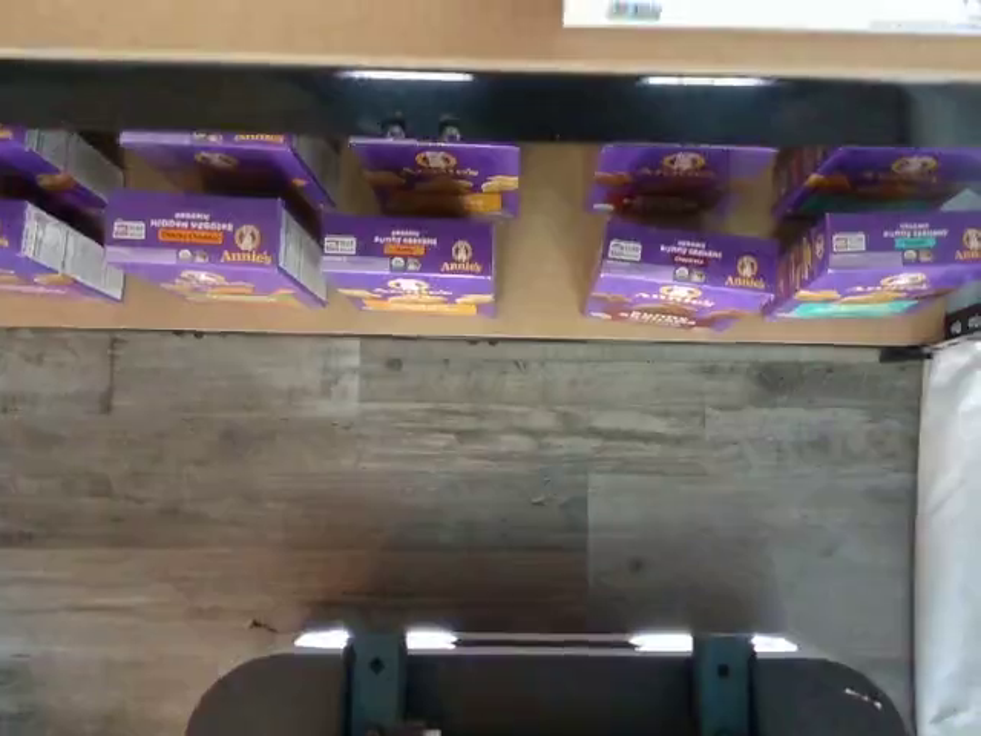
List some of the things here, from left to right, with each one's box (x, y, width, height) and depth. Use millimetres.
1. purple snack box: [0, 199, 124, 102]; 772 mm
2. purple snack box: [0, 126, 124, 109]; 817 mm
3. purple snack box: [106, 190, 219, 117]; 730 mm
4. purple snack box: [120, 132, 219, 87]; 803 mm
5. purple snack box: [323, 215, 172, 101]; 729 mm
6. purple snack box: [351, 138, 170, 80]; 815 mm
7. purple snack box: [586, 219, 193, 111]; 728 mm
8. purple snack box: [589, 143, 187, 73]; 815 mm
9. purple snack box: [769, 212, 212, 107]; 731 mm
10. purple snack box: [774, 147, 207, 69]; 831 mm
11. white plastic bag: [915, 342, 66, 394]; 923 mm

